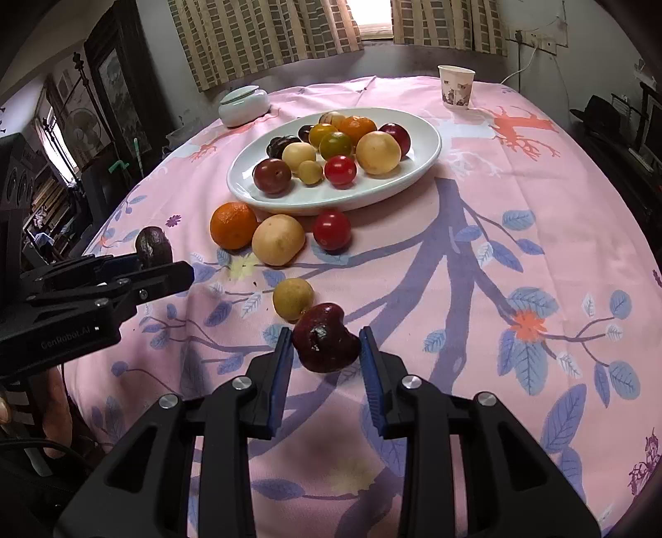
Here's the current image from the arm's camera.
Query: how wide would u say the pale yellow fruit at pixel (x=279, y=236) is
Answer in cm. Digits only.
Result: 4.4
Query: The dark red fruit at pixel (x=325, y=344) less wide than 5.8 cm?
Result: yes
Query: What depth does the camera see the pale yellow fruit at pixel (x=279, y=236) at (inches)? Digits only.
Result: 7.6
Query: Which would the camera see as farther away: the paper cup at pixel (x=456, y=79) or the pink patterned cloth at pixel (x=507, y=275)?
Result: paper cup
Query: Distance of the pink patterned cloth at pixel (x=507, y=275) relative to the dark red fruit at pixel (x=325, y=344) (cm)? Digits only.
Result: 14.2
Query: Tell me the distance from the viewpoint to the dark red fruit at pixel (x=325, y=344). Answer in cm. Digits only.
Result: 10.9
